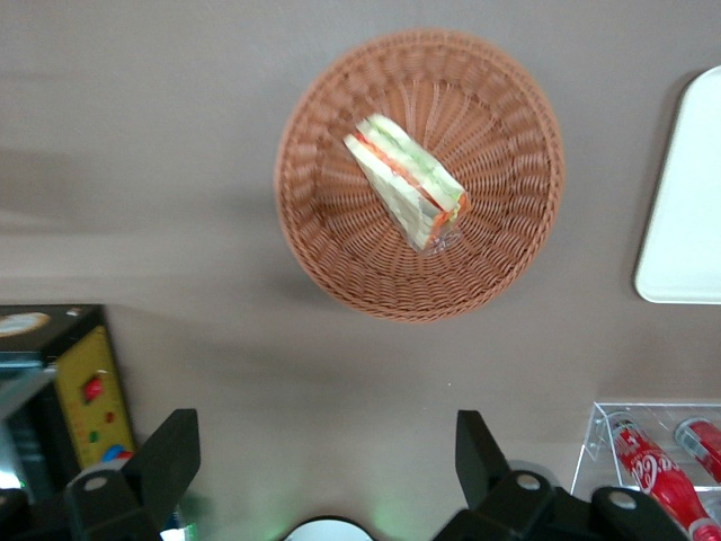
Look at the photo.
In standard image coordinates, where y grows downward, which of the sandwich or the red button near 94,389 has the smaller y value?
the sandwich

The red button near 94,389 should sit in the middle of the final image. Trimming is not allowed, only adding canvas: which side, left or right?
left

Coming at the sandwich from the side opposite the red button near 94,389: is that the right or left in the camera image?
right

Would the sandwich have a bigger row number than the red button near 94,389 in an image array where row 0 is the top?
no

